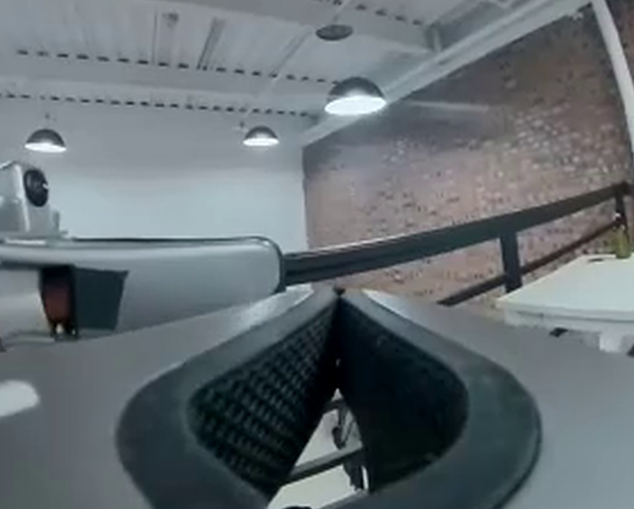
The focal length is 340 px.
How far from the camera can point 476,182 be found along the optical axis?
9.885ft

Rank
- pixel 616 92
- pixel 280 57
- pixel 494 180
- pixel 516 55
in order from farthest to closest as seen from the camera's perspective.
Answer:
pixel 280 57, pixel 494 180, pixel 516 55, pixel 616 92

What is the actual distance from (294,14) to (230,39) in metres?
1.068

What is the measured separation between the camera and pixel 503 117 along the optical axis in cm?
255.4

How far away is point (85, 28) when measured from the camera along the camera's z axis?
2571mm

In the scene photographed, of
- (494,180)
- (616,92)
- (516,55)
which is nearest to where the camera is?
(616,92)

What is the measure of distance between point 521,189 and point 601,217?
0.694 meters

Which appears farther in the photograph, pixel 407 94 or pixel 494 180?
pixel 407 94

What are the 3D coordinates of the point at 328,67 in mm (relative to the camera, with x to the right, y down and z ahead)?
(122, -2329, 3866)

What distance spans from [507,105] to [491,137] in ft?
1.084

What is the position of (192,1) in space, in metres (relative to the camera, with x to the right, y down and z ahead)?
(-0.993, -1.791, 1.999)

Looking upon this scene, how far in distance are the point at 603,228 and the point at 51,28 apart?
4.870m

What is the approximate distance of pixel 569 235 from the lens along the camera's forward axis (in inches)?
91.92

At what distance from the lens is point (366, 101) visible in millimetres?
2440

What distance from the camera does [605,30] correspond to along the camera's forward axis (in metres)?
1.480

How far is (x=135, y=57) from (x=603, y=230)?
4657 millimetres

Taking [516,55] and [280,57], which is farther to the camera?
[280,57]

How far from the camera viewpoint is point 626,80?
1495 mm

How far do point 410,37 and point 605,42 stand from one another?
1.850m

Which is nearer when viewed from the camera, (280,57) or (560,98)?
(560,98)

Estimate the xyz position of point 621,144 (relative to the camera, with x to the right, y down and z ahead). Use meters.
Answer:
(2.068, -0.578, 1.757)

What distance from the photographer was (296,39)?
305.1 cm

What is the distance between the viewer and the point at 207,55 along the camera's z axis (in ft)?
11.104
